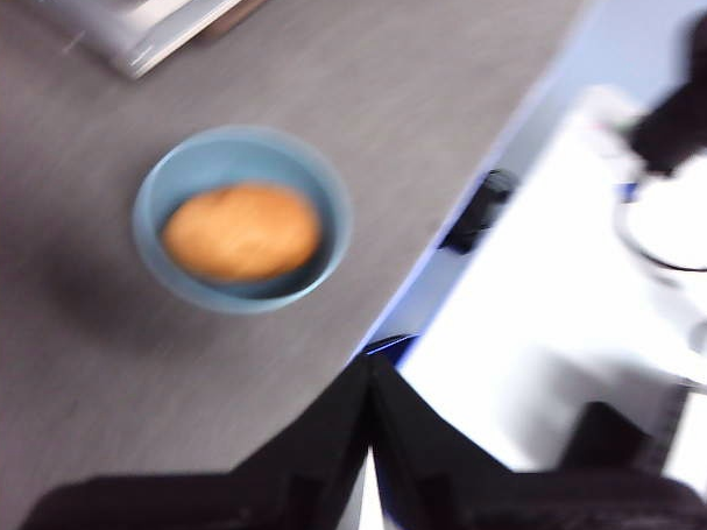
Which of the point at (35, 12) and the point at (326, 506) is the camera farther from?
Answer: The point at (35, 12) is further away.
Next: the point at (256, 253) or the point at (627, 254), which is closer to the camera?
Answer: The point at (256, 253), it seems.
Is the point at (14, 153) farther from the camera than the point at (577, 270)? (Y/N)
Answer: N.
I want to know how far the point at (178, 176) is from the camera. Answer in inches. No need to be exact.
Answer: Approximately 13 inches.
How far is it from the point at (14, 153) over to the point at (178, 176) in inches? No need to be exact.
Answer: Looks like 5 inches.
